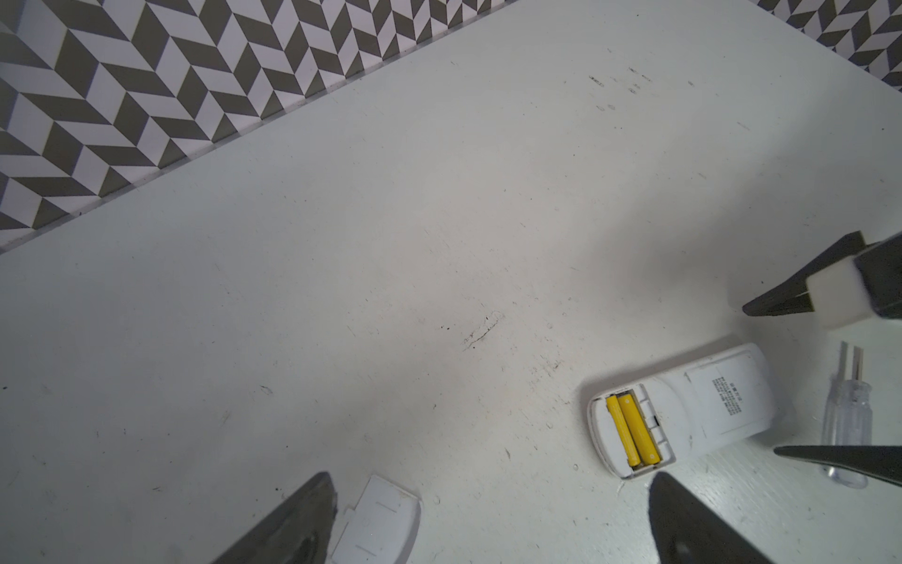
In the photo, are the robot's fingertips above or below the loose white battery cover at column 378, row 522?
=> Above
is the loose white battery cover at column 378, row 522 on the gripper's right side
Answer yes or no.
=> No
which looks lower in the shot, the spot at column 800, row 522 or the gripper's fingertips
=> The spot at column 800, row 522
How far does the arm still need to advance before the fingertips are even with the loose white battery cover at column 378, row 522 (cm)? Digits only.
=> 5.9
